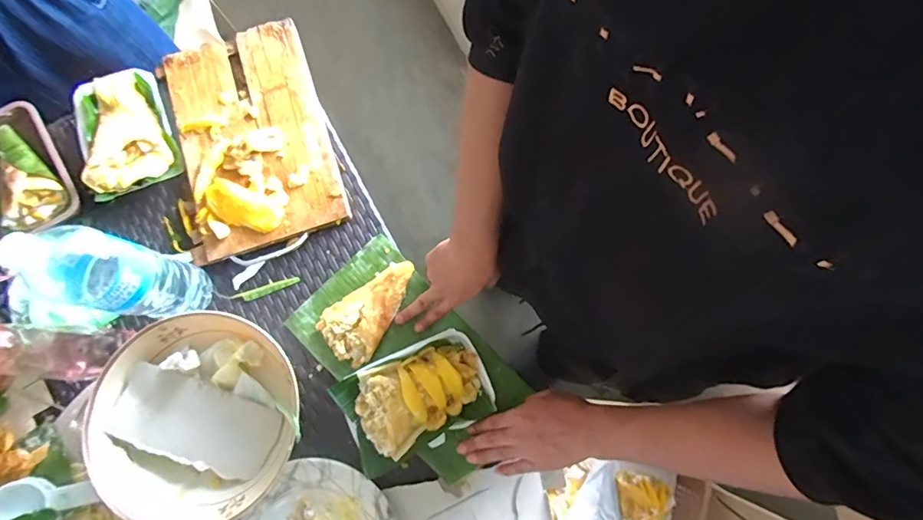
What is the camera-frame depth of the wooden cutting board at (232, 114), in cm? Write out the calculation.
Opposite edges: (215, 43), (271, 245)
Real span across the line of sight ≈ 30.5 cm
Apparent span = √((271 - 215)² + (245 - 43)²) = 210 px
Focal length ≈ 470 px
Depth = focal length · real span / apparent span = 470 · 30.5 / 210 = 68.3 cm
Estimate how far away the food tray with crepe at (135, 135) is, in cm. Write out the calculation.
Opposite edges: (100, 77), (138, 189)
Real span across the line of sight ≈ 17.4 cm
Apparent span = √((138 - 100)² + (189 - 77)²) = 118 px
Depth = focal length · real span / apparent span = 470 · 17.4 / 118 = 69.3 cm
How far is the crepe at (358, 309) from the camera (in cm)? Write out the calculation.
Opposite edges: (412, 262), (352, 367)
Real span across the line of sight ≈ 16.1 cm
Apparent span = √((412 - 352)² + (367 - 262)²) = 121 px
Depth = focal length · real span / apparent span = 470 · 16.1 / 121 = 62.5 cm
